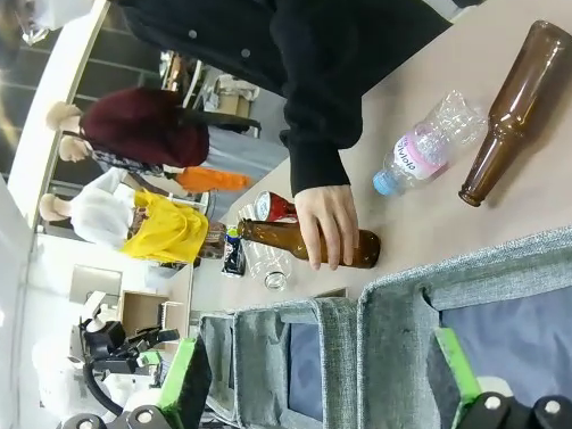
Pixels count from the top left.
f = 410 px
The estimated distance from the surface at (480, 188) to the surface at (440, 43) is 242 mm.
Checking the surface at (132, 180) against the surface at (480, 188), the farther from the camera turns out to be the surface at (132, 180).
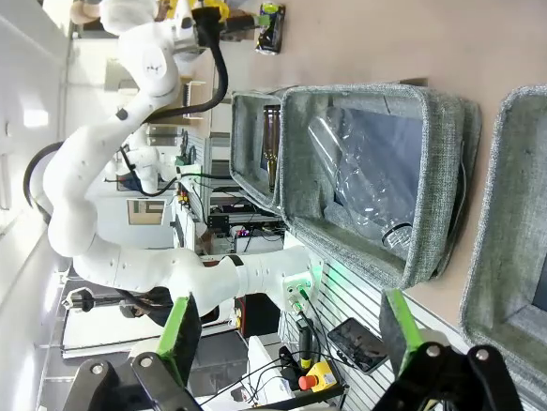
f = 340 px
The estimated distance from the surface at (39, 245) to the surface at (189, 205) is 2163 mm.
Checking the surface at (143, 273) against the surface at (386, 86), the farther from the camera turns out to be the surface at (143, 273).
